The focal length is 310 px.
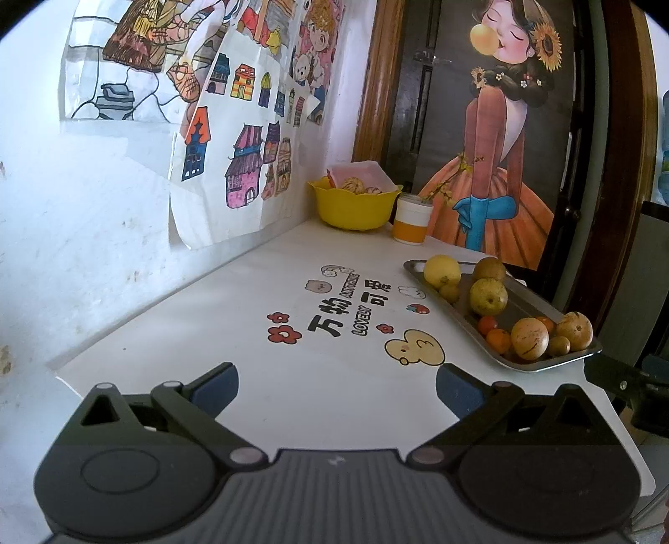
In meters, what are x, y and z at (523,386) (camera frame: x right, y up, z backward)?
(0.177, -0.090, -0.246)

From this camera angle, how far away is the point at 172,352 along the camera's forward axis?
0.217 m

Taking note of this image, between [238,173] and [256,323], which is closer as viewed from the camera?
[256,323]

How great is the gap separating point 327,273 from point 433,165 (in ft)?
2.369

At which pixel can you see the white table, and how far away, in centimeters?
[218, 310], 28.8 centimeters

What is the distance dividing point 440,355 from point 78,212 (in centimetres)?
33.3

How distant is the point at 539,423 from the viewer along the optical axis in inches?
2.51

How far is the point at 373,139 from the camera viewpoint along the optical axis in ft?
2.389

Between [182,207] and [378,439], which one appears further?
[182,207]

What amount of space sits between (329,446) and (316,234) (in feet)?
1.630

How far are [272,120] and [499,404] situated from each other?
0.436 metres

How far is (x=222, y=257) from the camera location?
39.6 centimetres

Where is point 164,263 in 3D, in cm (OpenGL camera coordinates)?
(-17.5, 2.8, -28.1)

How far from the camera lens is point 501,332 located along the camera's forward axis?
0.295 metres

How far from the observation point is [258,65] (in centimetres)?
30.4

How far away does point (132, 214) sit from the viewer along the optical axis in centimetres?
22.0

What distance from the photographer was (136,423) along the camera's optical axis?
0.062m
